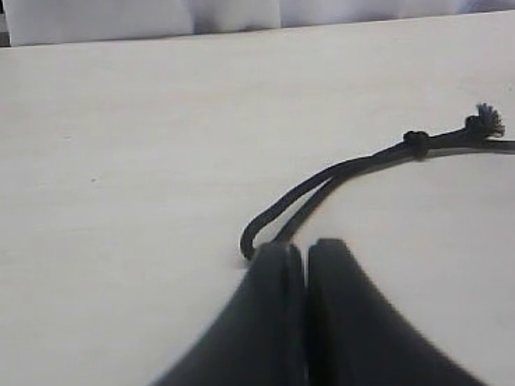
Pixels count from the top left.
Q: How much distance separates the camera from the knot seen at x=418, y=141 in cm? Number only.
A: 48.9
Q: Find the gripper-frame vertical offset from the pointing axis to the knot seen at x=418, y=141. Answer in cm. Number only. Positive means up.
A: -10.1
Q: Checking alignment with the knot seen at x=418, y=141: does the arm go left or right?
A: right
